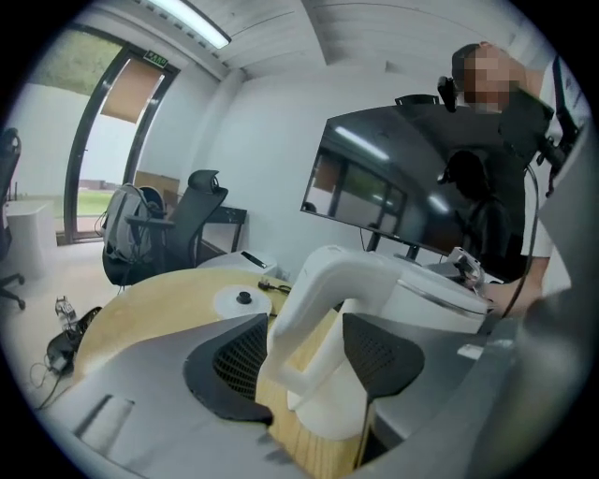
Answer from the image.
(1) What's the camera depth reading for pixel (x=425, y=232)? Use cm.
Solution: 44.3 cm or so.
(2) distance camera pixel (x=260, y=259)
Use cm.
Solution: 112.8 cm or so.
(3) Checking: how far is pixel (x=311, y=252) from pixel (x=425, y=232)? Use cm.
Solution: Best guess: 80.3 cm.
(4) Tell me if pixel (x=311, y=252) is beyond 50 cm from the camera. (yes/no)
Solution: Yes
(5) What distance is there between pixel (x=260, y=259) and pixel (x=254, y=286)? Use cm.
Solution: Around 74.8 cm.
